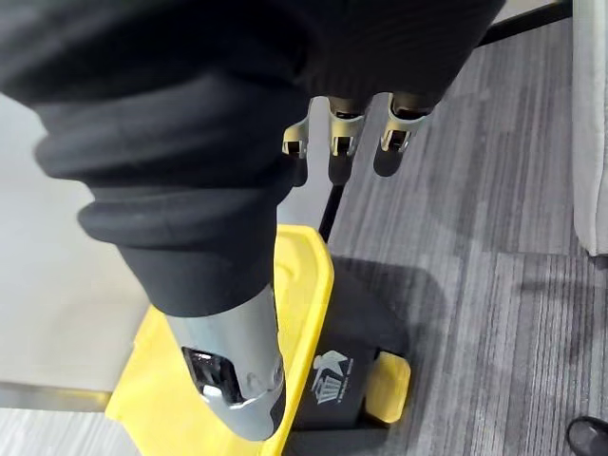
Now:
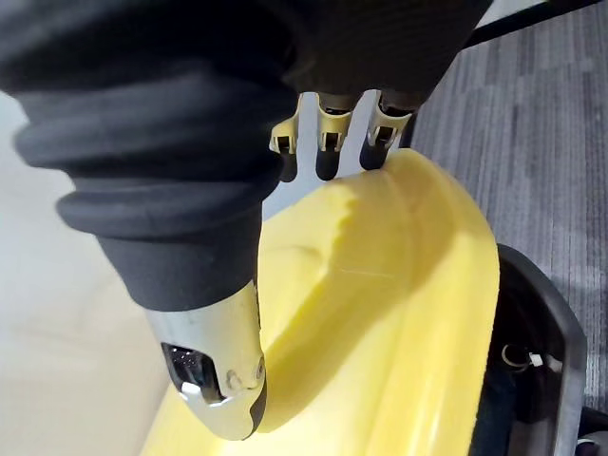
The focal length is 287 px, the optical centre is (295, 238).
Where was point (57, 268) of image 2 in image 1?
[58, 256]
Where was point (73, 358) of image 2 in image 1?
[66, 311]
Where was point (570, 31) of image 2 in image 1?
[478, 78]
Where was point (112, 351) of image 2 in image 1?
[91, 309]
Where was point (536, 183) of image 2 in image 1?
[428, 205]
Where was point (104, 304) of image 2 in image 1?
[86, 280]
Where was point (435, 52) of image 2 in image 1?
on the gripper
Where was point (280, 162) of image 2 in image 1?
on the gripper
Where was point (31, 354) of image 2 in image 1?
[41, 307]
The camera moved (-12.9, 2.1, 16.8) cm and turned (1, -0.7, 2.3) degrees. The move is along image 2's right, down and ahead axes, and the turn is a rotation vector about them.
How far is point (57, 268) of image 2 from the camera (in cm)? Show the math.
In image 1: (58, 256)
Lens distortion: small
Without the rotation = (58, 256) rotated by (-1, 0.7, -2.3) degrees = (64, 270)
Parallax in x = 64 - 57 = 7 px, too small to triangulate
Depth ~ 25.4 cm
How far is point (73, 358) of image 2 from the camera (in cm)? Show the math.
In image 1: (66, 311)
Lens distortion: small
Without the rotation = (66, 311) rotated by (-1, 0.7, -2.3) degrees = (74, 325)
Parallax in y = 325 - 358 = -33 px
Pixels from centre = 325 - 238 = 87 px
Depth = (focal length * move down - pixels from centre * move ahead) / parallax = (287 * 2.1 - 87 * 16.8) / (-33) = (602.7 - 1461.6) / (-33) = -858.9 / (-33) = 26.0 cm
